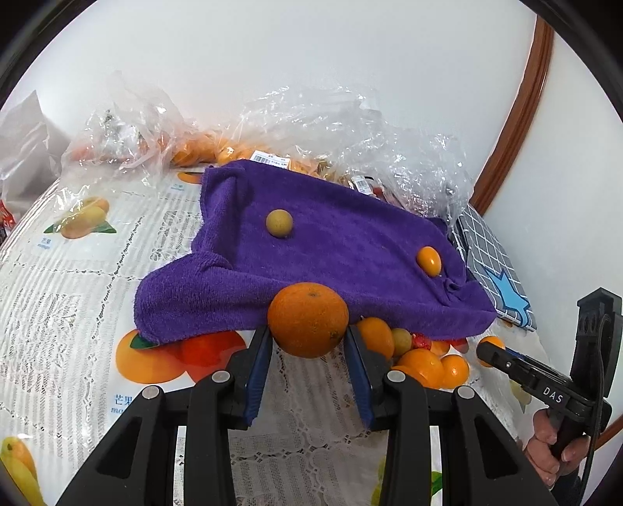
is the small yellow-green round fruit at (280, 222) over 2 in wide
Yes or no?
No.
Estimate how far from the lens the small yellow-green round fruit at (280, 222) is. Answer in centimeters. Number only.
22
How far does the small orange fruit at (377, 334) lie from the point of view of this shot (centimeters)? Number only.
15
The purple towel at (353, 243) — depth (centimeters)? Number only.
28
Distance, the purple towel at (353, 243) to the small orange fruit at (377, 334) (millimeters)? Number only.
146
